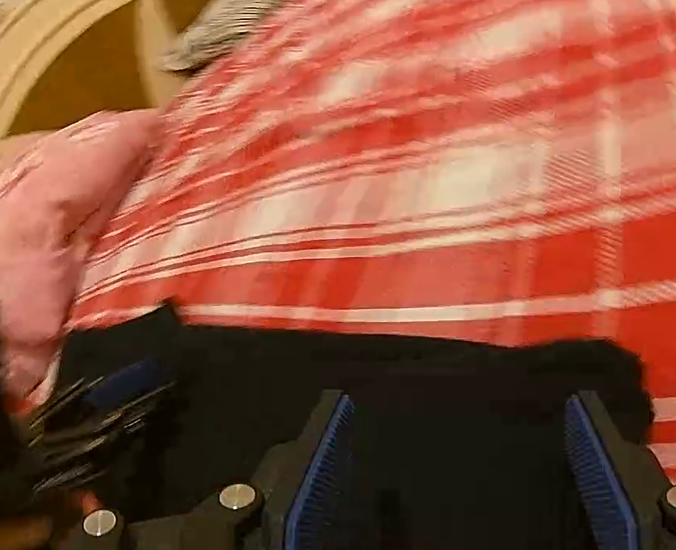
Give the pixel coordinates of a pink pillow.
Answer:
(44, 219)

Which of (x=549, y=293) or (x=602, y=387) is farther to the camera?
(x=549, y=293)

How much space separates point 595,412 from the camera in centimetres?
9.6

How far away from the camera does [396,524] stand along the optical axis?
14.8 centimetres

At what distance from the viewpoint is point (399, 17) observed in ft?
1.61

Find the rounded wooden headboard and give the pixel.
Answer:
[52,44]

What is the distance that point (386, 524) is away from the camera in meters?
0.15

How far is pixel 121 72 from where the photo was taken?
119.1 cm

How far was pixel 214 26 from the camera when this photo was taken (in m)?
1.19

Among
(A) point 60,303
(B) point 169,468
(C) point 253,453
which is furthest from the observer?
(A) point 60,303

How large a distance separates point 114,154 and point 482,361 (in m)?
0.84

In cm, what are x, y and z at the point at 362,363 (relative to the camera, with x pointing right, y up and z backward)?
(1.0, -3.7, -20.8)

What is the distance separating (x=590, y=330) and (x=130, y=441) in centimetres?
28.0

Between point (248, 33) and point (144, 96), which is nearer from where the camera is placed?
point (248, 33)

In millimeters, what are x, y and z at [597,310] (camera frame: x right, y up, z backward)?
(88, -13, -151)

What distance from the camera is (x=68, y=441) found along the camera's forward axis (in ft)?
0.76

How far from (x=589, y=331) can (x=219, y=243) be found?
32.7cm

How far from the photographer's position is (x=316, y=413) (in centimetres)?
11.2

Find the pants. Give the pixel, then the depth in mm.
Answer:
[466, 522], 133 mm

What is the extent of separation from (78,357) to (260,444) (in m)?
0.34
